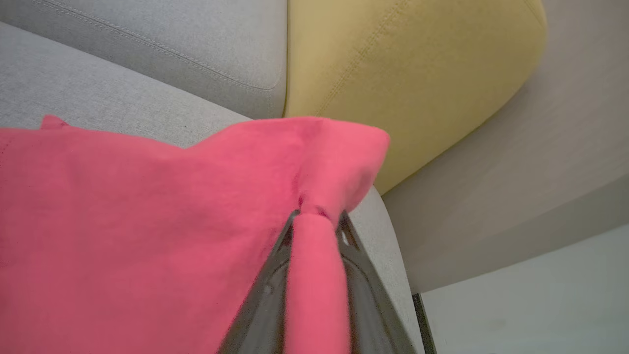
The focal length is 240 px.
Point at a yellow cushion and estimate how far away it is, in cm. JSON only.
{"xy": [409, 67], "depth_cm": 33.8}
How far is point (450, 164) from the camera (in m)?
0.501
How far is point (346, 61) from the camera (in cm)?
36.0
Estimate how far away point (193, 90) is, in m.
0.383
